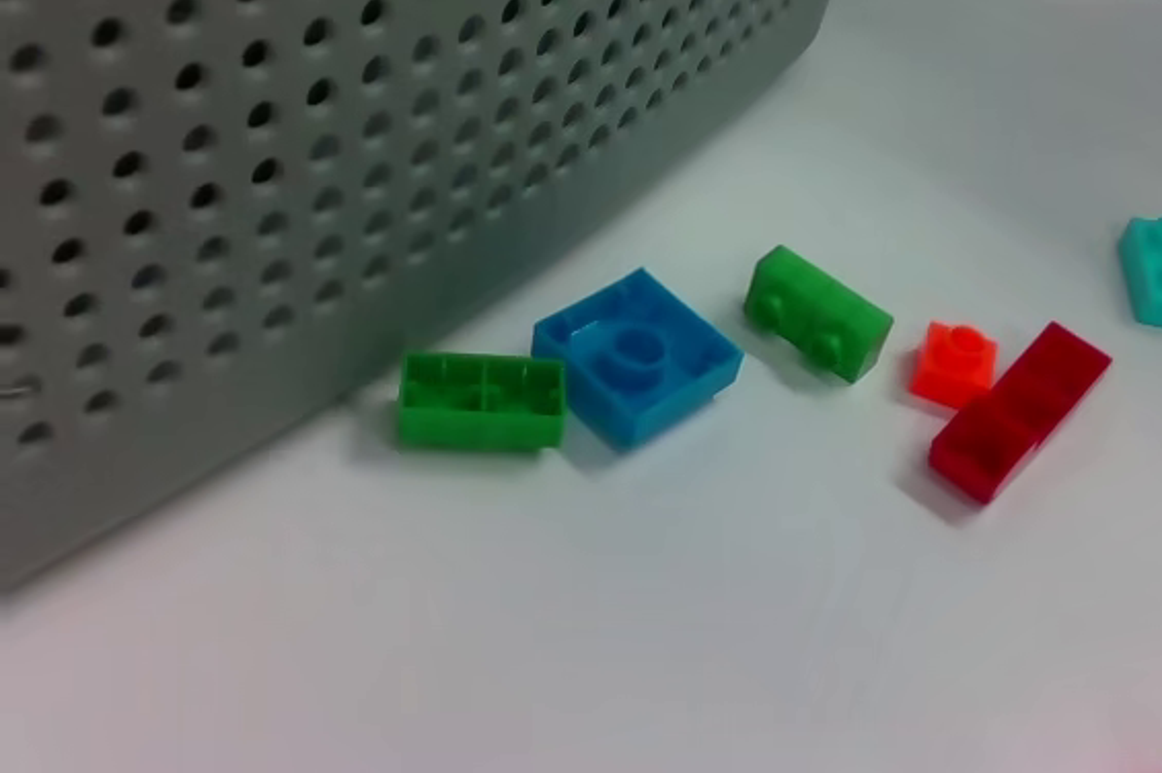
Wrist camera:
Prompt: Estimate how far from the lens the grey perforated storage bin is.
Response: 190 millimeters.

Prompt: I need the width of the blue block near (646, 360).
Response: 34 millimeters.

Prompt: what depth is the blue block near (646, 360) at
Response: 264 millimeters.

